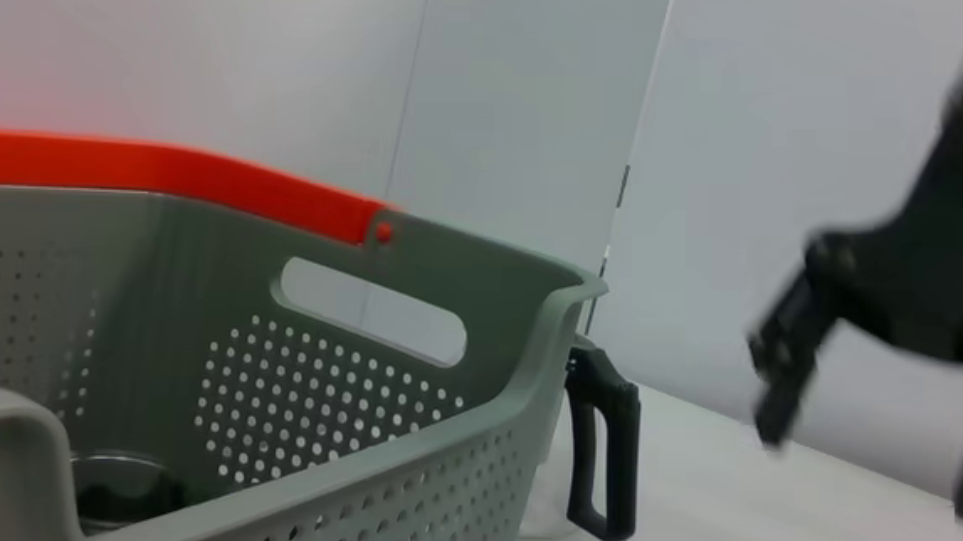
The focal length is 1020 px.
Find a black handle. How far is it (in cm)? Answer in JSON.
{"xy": [595, 385], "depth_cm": 58.3}
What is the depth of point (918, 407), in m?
0.900
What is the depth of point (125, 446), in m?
0.516
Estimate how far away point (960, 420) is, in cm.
88.4
